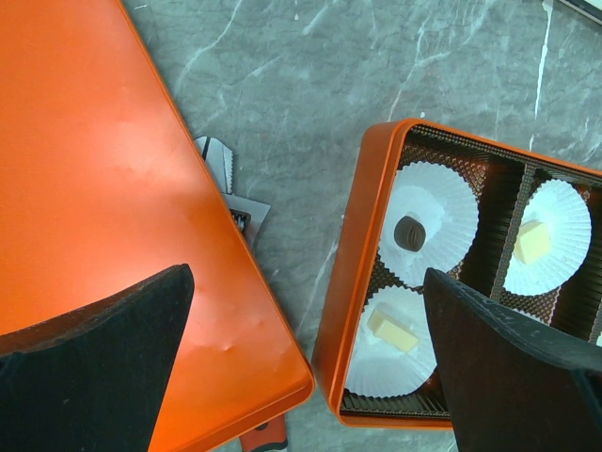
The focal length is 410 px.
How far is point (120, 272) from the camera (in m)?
0.254
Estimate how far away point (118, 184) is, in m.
0.246
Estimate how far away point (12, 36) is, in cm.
22.1
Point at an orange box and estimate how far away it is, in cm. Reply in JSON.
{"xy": [501, 169], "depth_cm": 29.6}
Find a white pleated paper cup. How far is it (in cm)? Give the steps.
Pixel: (388, 372)
Edge pixels: (385, 396), (409, 290)
Size in the image = √((409 - 385)² + (396 - 290)²) = 109 px
Actual size ≈ 8.0 cm
Distance from the camera = focal length × actual size / size in the image = 410 × 8.0 / 109 = 30.1 cm
